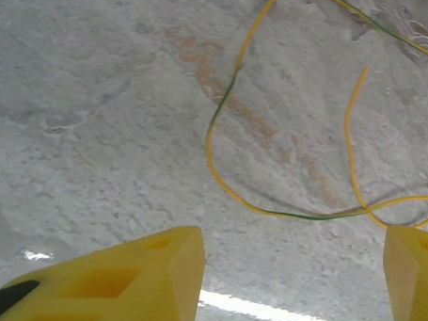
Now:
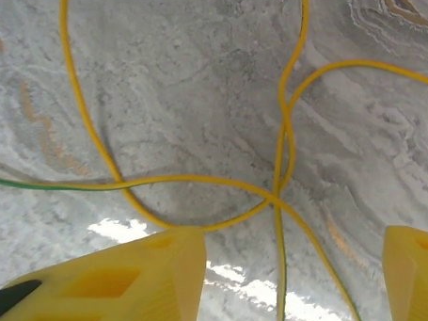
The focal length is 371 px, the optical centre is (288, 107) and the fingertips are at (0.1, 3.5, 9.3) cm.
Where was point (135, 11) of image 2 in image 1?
[362, 109]
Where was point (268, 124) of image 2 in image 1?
out of view
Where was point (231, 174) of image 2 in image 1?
[419, 193]
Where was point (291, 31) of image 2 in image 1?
out of view
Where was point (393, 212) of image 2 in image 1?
out of view
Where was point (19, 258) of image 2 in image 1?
[315, 263]
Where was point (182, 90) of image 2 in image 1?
[389, 150]
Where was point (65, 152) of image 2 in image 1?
[334, 195]
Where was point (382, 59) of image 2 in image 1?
out of view
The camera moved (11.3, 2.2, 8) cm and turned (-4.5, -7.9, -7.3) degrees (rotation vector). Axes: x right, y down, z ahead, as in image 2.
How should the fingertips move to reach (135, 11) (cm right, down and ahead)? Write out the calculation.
Match in image 1: (362, 109)
Lens distortion: small
Corrected for the turn = (362, 109) rotated by (4.5, 7.9, 7.3) degrees = (418, 92)
Parallax in x = 418 - 135 = 283 px
Pixels from centre = 418 - 288 = 130 px
Depth = (focal length * move right - pixels from centre * move ahead) / parallax = (371 * 11.3 - 130 * 8) / 283 = (4192.3 - 1040) / 283 = 3152.3 / 283 = 11.1 cm
Right of the camera = (x - centre x) * depth / focal length = (135 - 288) * 11.1 / 371 = -4.6 cm
Down from the camera = (y - centre y) * depth / focal length = (11 - 107) * 11.1 / 371 = -2.9 cm
Offset = (right, down, depth) - fingertips = (-4.6, -2.9, 11.1) - (0.1, 3.5, 9.3) = (-4.7, -6.4, 1.8) cm
Between the fingers? no
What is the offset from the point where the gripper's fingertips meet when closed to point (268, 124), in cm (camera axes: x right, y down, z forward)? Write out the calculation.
Match in image 1: out of view, so can't triangulate
Estimated depth ≈ 11.7 cm
Right of the camera = (x - centre x) * depth / focal length = (268 - 288) * 11.7 / 371 = -0.6 cm
Down from the camera = (y - centre y) * depth / focal length = (124 - 107) * 11.7 / 371 = 0.5 cm
Offset = (right, down, depth) - fingertips = (-0.6, 0.5, 11.7) - (0.1, 3.5, 9.3) = (-0.7, -3.0, 2.4) cm
Between the fingers? no
